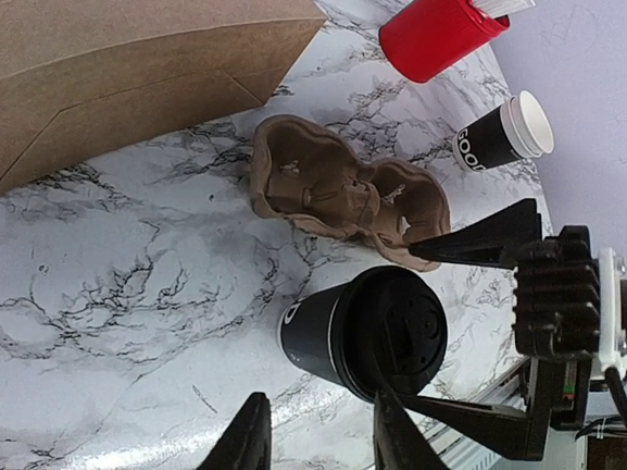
Input: If the gripper were to line up with the coffee at pixel (339, 333), would it shift left or right?
Output: I'm going with right.
Input: How much lateral travel brings the tool tip in line with the carrier at pixel (345, 193)? Measure in mm.
Output: Probably 21 mm right.
Input: How far back from the lens is the coffee at pixel (339, 333)? Measure in mm.
Output: Somewhere near 197 mm.
Input: Would a 100 mm advance of the TCP along its approach vector fall short of the carrier at pixel (345, 193)?
Output: Yes
